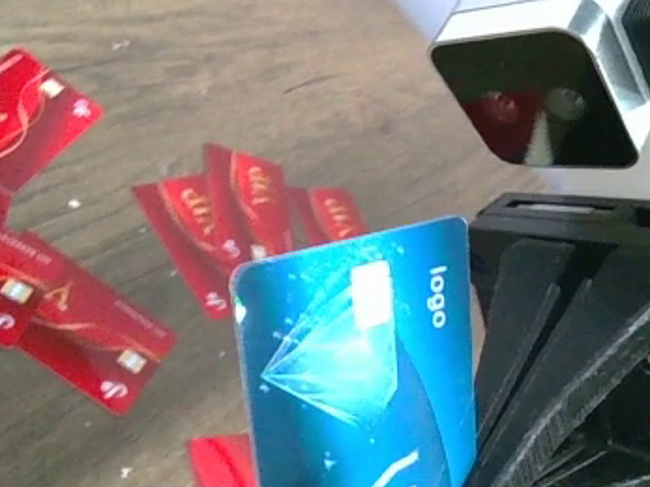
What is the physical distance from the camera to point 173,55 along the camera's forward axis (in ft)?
1.590

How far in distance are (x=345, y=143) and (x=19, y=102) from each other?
224 mm

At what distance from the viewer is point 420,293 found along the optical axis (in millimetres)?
134

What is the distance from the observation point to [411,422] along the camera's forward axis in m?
0.135

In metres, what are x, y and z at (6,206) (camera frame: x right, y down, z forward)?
(-0.146, -0.016, 0.354)

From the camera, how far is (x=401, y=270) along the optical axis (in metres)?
0.131

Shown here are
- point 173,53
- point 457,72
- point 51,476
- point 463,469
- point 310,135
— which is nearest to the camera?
point 463,469

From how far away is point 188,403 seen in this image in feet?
1.136

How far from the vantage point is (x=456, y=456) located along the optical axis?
0.478 ft

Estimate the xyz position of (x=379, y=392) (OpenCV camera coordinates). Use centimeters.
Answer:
(1.0, 2.7, 13.0)

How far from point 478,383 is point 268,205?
304 mm

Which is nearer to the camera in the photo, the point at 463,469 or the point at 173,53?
the point at 463,469

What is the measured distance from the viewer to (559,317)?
17.5 cm

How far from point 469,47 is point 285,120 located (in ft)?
1.169

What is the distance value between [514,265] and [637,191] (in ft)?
0.132

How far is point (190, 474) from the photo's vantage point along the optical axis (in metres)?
0.326

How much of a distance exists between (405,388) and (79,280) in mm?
254

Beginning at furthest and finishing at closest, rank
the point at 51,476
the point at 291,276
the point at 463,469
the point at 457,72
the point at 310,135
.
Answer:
the point at 310,135 > the point at 51,476 > the point at 457,72 > the point at 463,469 > the point at 291,276

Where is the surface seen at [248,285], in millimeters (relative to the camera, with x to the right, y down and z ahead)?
(-12, 7, 114)

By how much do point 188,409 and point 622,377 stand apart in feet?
0.767

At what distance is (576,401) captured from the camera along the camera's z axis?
152mm

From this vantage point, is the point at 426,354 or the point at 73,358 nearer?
the point at 426,354

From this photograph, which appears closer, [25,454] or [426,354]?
[426,354]
